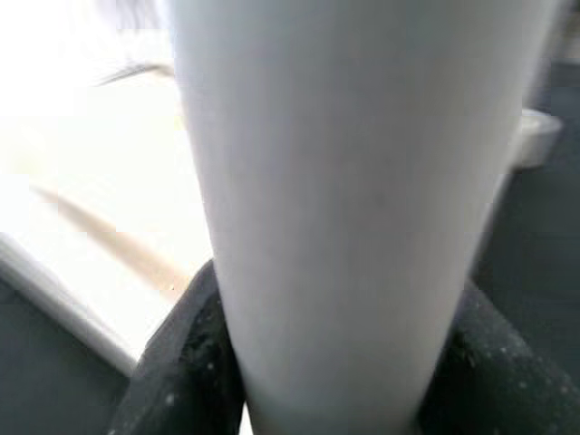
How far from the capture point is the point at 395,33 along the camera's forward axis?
0.126ft

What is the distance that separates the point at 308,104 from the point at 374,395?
4.4 cm

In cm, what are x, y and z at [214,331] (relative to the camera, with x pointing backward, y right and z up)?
(-6.0, -1.3, -1.9)

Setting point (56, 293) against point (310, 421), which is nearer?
point (310, 421)

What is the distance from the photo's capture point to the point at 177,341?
0.059 metres

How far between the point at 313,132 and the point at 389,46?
0.012 meters

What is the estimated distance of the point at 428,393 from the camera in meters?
0.062

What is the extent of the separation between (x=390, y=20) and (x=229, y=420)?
0.203ft

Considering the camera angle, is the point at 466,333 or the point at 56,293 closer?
the point at 466,333

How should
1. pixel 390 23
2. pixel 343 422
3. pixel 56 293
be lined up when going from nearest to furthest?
pixel 390 23
pixel 343 422
pixel 56 293

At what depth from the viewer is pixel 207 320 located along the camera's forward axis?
0.203 feet

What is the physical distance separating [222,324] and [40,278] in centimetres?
18.6

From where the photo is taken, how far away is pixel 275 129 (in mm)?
45

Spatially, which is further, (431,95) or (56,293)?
(56,293)

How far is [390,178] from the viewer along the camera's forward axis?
4.7 centimetres

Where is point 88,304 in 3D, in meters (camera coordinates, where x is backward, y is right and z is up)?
(-0.183, -0.102, -0.045)

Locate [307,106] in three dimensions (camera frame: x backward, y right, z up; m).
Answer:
(-0.043, 0.002, 0.013)

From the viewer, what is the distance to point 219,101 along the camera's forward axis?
4.7 cm

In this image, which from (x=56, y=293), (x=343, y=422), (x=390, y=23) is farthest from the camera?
(x=56, y=293)

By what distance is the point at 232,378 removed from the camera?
61 millimetres

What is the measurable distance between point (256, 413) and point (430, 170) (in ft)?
0.165

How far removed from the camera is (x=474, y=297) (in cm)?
6.5
